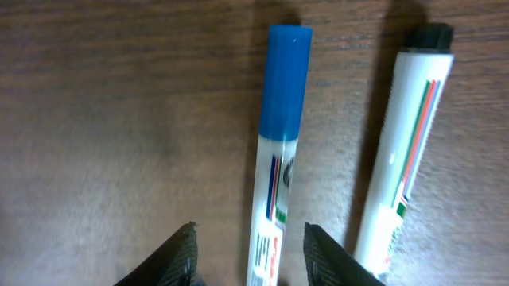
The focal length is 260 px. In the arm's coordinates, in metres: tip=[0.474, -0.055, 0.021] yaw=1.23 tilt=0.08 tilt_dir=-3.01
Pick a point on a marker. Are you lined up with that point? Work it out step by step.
Marker: at (289, 36)
Going straight down, the gripper lands at: (253, 213)
Error right in the image: about 0.012 m
Error up in the image: about 0.069 m
Image right, in the arm's axes = (cos(yaw), sin(yaw)) = (cos(1.23), sin(1.23)) = (0.334, 0.942)
Image up, in the arm's axes = (-sin(yaw), cos(yaw)) = (-0.942, 0.334)
Move = error right * image right + error up * image up = 0.012 * (0.334, 0.942) + 0.069 * (-0.942, 0.334) = (-0.061, 0.034) m
Goal = tip + move = (0.474, -0.055) + (-0.061, 0.034) = (0.413, -0.021) m
Distance to move = sqrt((-0.061)^2 + 0.034^2) = 0.070 m
Lined up (within 0.02 m)? 0.070 >= 0.02, so no
